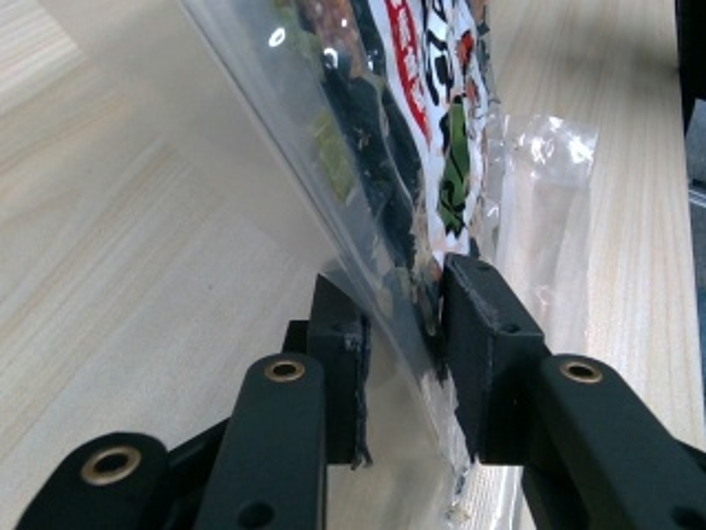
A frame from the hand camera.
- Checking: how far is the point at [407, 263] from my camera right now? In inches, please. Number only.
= 3.6
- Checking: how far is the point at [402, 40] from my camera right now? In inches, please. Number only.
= 3.4
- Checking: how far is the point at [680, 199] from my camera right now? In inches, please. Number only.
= 8.9
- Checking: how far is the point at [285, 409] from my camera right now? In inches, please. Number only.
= 2.5
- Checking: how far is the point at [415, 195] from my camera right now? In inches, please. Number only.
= 3.6
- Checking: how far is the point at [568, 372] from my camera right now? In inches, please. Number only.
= 2.8
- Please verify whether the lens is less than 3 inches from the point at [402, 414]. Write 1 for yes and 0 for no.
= 0
